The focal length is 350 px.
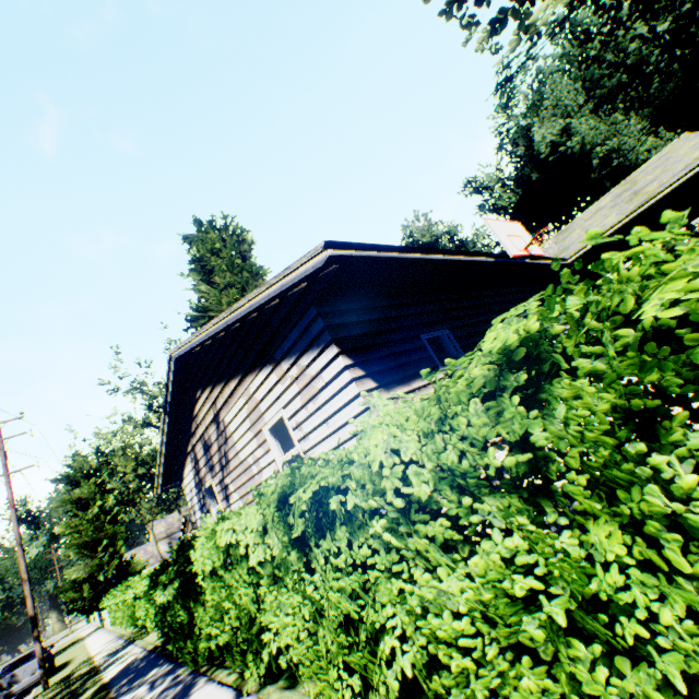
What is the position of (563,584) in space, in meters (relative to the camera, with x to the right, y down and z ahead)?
(1.02, 1.12, 1.67)

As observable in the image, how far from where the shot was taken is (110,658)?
1301cm

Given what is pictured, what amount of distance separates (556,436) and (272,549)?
3.47 m

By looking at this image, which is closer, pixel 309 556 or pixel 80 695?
pixel 309 556

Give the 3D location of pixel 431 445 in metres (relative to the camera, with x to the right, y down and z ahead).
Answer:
(0.50, 0.58, 2.11)

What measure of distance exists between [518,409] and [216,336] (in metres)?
7.85

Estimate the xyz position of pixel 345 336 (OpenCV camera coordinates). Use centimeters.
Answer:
(-6, -20, 553)

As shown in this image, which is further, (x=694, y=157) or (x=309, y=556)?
(x=694, y=157)

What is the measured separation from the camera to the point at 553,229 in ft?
90.6

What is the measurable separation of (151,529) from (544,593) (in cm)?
7116

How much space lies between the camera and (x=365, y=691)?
367 centimetres

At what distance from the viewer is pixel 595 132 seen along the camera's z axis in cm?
2094

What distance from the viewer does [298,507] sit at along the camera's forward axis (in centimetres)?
313

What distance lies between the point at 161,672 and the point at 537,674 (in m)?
9.62

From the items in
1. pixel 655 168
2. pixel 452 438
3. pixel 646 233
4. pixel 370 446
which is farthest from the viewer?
pixel 655 168

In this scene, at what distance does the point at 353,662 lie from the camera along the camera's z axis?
110 inches

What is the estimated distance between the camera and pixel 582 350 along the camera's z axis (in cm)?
155

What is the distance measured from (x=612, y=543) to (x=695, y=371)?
88 centimetres

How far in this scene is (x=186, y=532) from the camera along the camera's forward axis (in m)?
48.6

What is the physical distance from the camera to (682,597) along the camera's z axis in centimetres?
132

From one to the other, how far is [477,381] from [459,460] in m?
0.67

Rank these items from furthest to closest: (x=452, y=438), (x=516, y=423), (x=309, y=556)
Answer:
(x=309, y=556)
(x=452, y=438)
(x=516, y=423)
